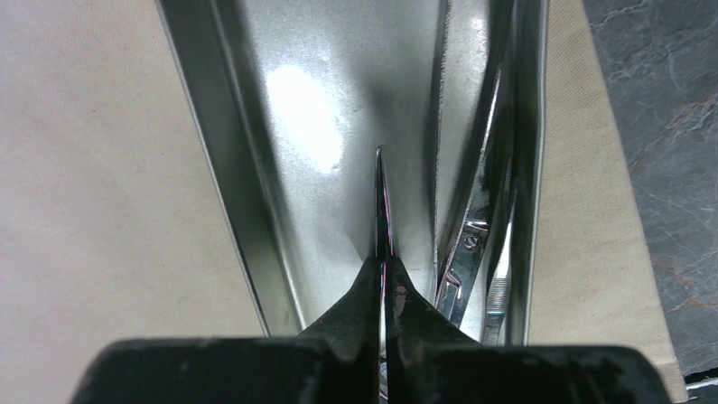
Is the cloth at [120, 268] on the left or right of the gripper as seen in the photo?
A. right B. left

B

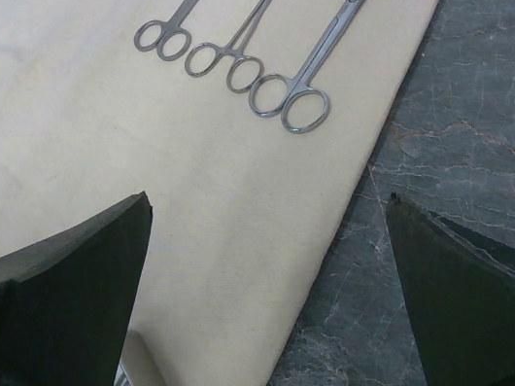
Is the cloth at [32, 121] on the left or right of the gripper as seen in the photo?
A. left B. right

A

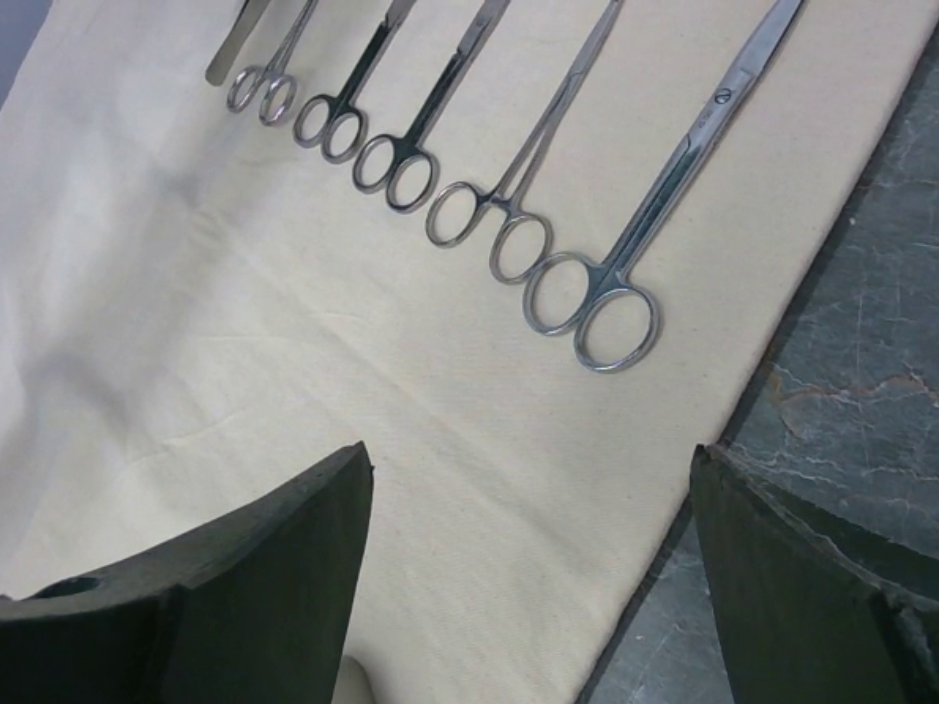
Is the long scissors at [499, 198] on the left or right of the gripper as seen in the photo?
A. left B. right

A

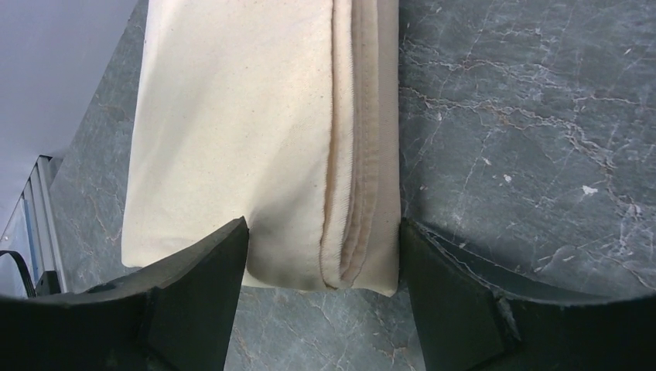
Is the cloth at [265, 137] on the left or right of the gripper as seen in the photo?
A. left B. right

A

